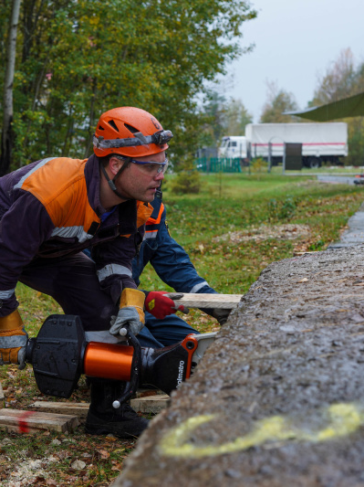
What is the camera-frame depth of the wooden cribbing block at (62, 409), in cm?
351.6
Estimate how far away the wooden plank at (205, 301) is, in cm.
315.4
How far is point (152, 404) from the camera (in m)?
3.564
